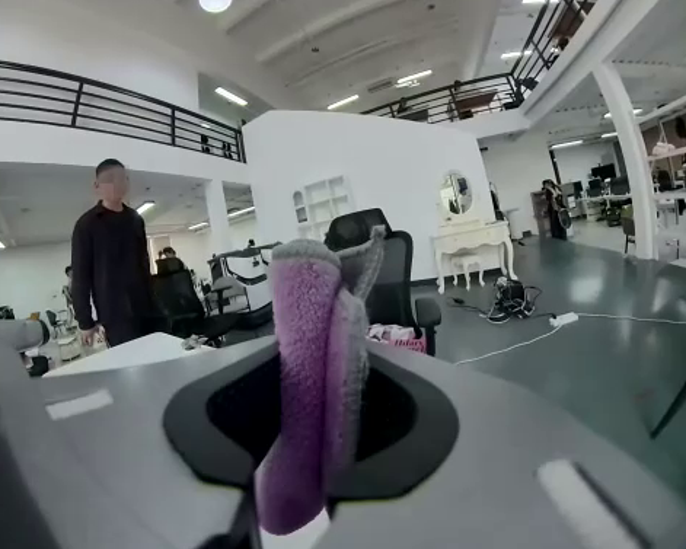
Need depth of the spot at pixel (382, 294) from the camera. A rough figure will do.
1.2 metres
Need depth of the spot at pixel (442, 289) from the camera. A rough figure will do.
2.9 metres
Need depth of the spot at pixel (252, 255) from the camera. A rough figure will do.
2.9 metres
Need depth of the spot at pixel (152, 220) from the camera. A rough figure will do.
4.6 metres
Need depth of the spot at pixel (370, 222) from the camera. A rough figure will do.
1.2 metres
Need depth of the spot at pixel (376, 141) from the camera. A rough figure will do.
2.9 metres
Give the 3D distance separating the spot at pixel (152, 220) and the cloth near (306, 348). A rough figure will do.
7.0 metres
